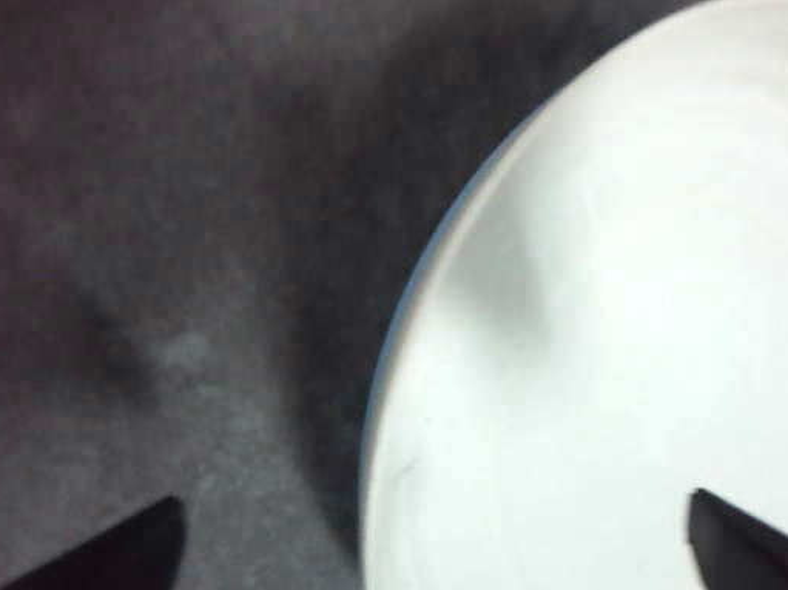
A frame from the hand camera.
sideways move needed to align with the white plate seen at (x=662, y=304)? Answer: right: 57 millimeters
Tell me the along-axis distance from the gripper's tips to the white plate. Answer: 69 millimeters
